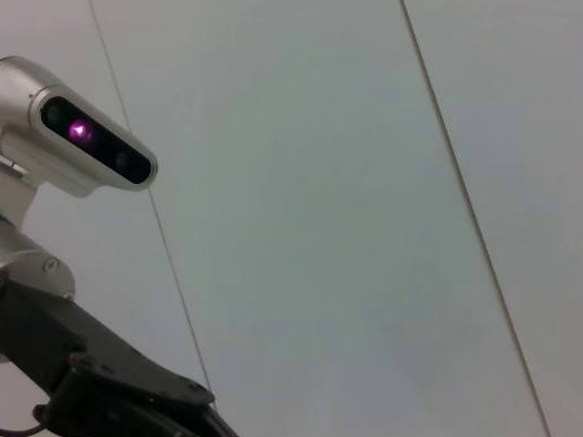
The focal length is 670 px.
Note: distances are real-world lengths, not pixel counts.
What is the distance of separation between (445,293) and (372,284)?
0.067m

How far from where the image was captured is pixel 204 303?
70.6 cm

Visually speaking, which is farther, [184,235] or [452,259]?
[184,235]

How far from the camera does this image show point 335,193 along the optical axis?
0.555m

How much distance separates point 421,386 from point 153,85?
40.8cm

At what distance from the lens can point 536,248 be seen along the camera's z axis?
1.464 feet

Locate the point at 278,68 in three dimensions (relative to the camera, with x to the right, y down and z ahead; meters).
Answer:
(-0.011, -0.128, 0.579)

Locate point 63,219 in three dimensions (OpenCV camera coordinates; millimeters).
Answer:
(-294, 1, 891)

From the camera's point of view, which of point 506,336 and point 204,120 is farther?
point 204,120

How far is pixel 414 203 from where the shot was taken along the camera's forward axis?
50.2 cm

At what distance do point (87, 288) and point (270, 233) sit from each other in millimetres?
359

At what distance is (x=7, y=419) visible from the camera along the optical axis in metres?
1.157

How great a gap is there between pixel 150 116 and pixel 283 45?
8.30 inches

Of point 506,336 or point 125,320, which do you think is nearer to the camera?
point 506,336

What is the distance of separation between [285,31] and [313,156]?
106 mm

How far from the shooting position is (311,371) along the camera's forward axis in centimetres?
60.8

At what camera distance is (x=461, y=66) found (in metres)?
0.466

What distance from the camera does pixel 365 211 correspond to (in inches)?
21.09

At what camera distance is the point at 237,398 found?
68.9 cm

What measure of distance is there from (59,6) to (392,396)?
0.587 m

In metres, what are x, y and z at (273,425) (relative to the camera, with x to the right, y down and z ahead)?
(-0.018, 0.201, 0.656)
